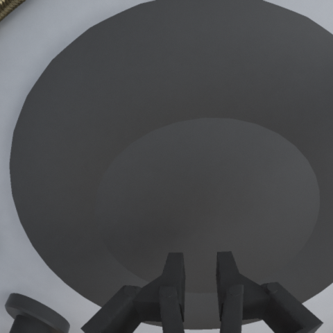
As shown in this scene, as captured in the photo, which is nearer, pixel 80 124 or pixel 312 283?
pixel 80 124

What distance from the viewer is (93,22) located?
0.08m

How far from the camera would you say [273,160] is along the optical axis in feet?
0.33

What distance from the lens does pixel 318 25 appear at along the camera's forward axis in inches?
2.40

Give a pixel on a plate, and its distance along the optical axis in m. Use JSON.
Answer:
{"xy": [202, 152], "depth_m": 0.103}

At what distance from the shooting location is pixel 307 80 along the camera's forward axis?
7.5 cm

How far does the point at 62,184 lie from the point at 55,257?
6.1cm

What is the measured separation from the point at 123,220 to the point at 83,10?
10.9 centimetres

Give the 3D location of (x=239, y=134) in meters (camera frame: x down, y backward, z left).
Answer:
(-0.014, -0.097, -0.032)

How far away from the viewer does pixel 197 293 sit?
0.16 metres

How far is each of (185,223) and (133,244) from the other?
0.04m

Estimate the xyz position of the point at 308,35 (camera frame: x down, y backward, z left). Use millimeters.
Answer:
(-50, -64, -51)

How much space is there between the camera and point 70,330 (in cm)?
24.6

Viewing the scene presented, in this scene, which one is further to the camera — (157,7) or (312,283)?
(312,283)

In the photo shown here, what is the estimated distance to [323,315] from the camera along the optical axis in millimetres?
193

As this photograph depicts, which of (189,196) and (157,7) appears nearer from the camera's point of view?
(157,7)

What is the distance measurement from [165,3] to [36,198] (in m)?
0.11

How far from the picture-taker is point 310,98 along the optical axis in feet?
0.26
